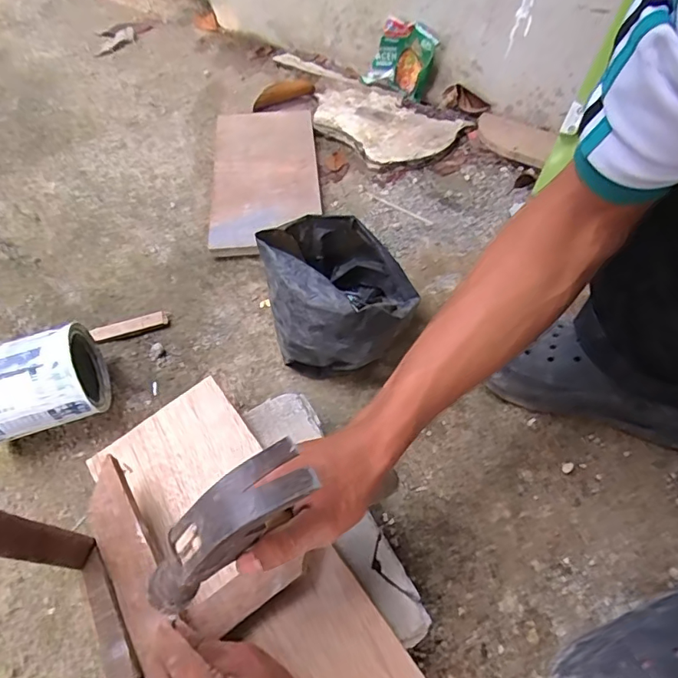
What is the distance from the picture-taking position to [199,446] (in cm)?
49.8

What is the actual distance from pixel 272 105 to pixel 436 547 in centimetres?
83.7

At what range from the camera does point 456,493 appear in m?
0.55

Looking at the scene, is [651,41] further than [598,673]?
No

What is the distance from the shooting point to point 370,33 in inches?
39.76

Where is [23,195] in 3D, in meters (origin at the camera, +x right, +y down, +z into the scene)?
(-0.531, -0.241, 0.845)

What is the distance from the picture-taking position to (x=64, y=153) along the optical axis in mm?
912

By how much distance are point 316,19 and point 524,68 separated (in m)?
0.45

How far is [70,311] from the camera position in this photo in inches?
28.19

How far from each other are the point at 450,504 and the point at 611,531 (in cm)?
16.5

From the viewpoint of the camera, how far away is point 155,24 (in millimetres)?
1216

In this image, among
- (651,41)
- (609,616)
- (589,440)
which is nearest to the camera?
(651,41)

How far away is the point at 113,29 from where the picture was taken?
117.5 cm

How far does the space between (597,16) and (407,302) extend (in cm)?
58.6

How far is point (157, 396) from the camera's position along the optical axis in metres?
0.64

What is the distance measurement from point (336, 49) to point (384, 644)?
1066 mm

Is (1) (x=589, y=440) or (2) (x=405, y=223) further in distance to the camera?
(2) (x=405, y=223)

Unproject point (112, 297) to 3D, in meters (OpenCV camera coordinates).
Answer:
(-0.329, -0.061, 0.730)

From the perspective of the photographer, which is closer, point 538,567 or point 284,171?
point 538,567

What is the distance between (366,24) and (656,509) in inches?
38.61

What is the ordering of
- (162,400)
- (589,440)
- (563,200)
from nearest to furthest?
(563,200)
(589,440)
(162,400)

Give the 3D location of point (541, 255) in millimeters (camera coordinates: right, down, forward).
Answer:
(148, -62, 369)

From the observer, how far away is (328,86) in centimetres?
100.6
